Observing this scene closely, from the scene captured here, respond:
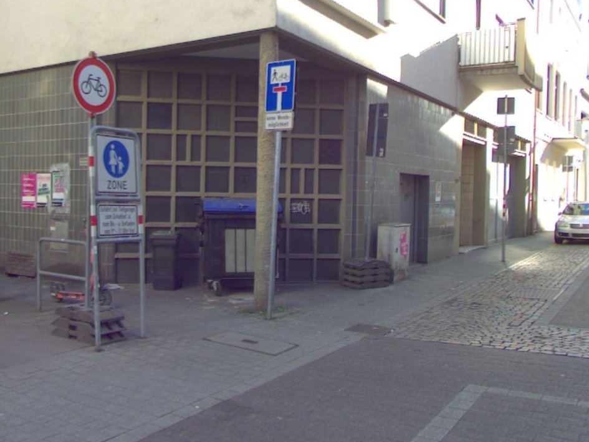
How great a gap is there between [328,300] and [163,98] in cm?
417

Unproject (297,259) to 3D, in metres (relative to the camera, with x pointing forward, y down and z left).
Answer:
(10.90, 0.64, -0.03)

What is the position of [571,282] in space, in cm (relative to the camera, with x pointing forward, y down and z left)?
(1185, 103, -483)

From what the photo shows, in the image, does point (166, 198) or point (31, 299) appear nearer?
point (31, 299)

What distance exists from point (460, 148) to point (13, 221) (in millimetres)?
10912

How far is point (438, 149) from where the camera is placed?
47.9 feet

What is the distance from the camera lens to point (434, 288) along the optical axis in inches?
431

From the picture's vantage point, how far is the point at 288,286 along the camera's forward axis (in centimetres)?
1027

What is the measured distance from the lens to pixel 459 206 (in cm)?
1642

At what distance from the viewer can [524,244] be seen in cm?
2060

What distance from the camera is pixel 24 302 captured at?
831 centimetres

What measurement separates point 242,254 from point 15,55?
218 inches

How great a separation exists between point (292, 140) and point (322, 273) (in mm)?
2299

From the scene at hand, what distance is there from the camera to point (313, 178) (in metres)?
10.9

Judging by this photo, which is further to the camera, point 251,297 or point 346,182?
point 346,182

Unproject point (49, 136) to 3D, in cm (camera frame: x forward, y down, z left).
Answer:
(1032, -141, 428)

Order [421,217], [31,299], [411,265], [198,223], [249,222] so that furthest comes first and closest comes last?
[421,217]
[411,265]
[198,223]
[249,222]
[31,299]

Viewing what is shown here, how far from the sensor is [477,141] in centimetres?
1930

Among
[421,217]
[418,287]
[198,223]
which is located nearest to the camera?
[198,223]

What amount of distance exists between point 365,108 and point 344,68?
772 millimetres

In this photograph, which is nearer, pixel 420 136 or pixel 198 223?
pixel 198 223

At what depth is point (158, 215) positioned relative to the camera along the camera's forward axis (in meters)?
10.2

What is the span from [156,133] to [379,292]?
14.4 feet
